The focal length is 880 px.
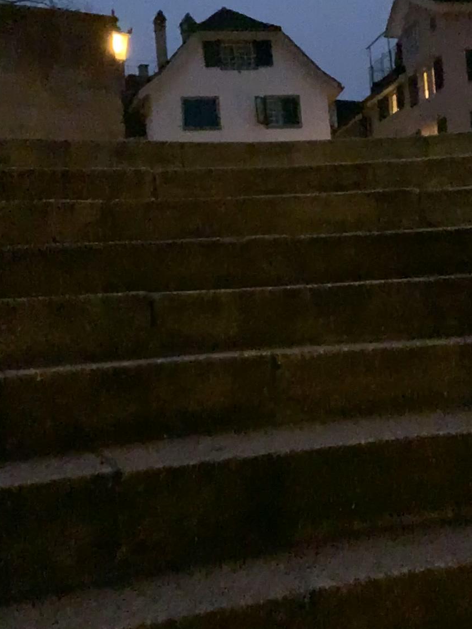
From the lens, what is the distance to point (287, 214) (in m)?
3.05

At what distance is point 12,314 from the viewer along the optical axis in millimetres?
2307

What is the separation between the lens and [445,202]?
10.5ft

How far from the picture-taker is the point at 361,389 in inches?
82.7

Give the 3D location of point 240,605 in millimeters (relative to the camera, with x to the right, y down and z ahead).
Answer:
(9, 444, 1365)

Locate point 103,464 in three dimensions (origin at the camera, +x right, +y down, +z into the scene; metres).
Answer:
(-0.24, 0.27, 1.65)

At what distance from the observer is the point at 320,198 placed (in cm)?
320

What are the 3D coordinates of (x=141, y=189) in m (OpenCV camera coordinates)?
(-0.33, -0.44, 3.13)

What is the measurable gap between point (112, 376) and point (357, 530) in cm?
66

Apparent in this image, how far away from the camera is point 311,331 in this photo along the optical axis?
7.70ft

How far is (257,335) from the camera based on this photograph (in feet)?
7.63

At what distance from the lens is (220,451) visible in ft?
5.65

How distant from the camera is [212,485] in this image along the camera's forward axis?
167 cm

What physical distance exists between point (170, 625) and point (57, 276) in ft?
4.56
